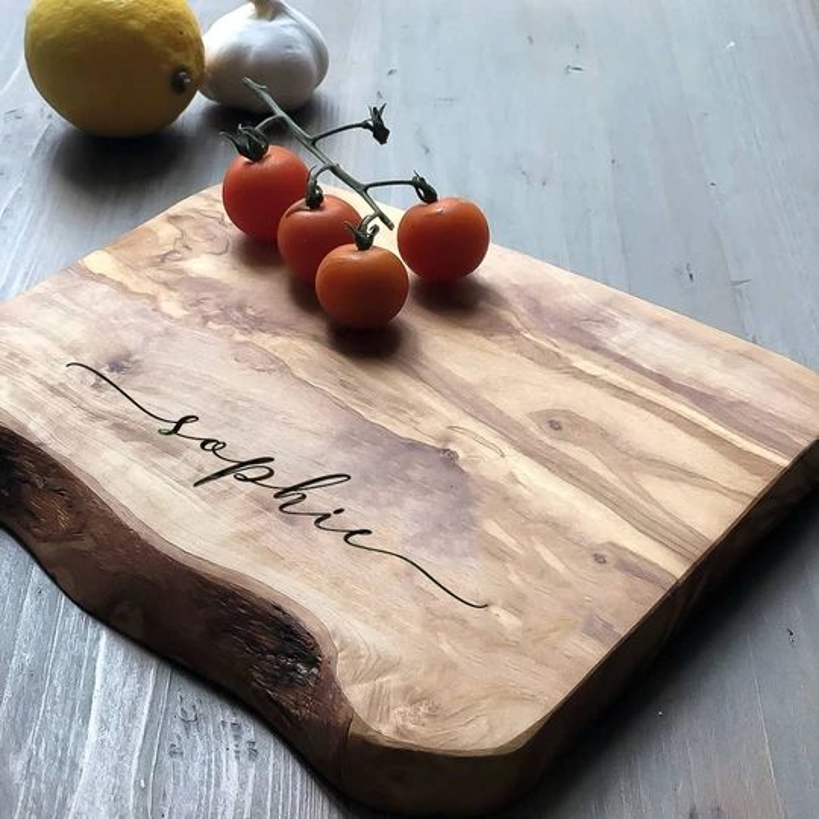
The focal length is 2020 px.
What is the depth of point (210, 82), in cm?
72.5
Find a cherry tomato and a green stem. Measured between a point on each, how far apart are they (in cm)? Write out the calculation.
Cherry tomato: at (263, 191), depth ~ 60.8 cm
Green stem: at (317, 150), depth ~ 60.3 cm
Gap in the image plane ~ 2.0 cm
Depth gap = 60.8 - 60.3 = 0.5 cm
Distance = sqrt(gap in the image plane**2 + depth gap**2) = sqrt(2.0**2 + 0.5**2) = 2.1 cm
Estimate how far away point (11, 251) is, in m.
0.660
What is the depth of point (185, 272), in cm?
61.3
